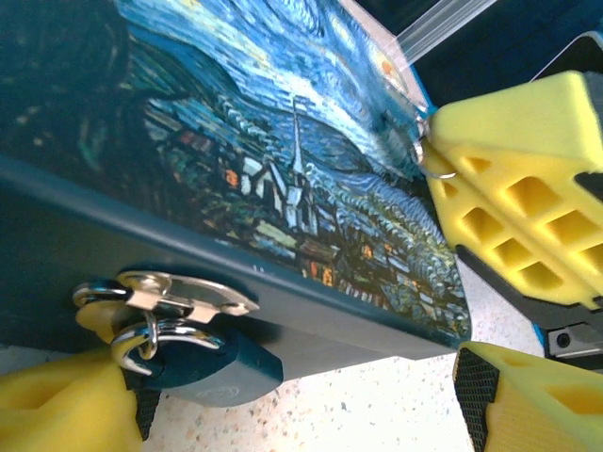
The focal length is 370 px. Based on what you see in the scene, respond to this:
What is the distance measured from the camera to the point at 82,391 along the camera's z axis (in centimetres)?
6.5

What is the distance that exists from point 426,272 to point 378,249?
0.073 feet

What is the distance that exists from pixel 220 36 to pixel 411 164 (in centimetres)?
7.6

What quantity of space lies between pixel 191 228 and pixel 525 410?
65mm

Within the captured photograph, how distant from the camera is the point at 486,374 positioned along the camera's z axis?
78 millimetres

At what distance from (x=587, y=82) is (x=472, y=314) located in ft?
0.872

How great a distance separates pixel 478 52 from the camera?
0.554 m

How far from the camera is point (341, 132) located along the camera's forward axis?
9.3 cm

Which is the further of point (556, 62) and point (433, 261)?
point (556, 62)

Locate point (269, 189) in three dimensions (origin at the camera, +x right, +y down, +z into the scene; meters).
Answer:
(-0.005, -0.006, 0.064)

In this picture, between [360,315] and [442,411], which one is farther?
[442,411]

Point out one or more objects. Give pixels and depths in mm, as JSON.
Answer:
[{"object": "padlock", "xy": [211, 362], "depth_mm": 77}]

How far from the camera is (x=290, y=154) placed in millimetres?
72

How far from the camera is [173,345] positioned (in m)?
0.080

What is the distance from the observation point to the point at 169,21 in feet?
0.204

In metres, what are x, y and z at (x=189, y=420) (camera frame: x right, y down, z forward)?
(-0.034, 0.060, 0.111)

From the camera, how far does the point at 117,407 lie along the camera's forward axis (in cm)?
7.4

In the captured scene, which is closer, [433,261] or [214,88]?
[214,88]
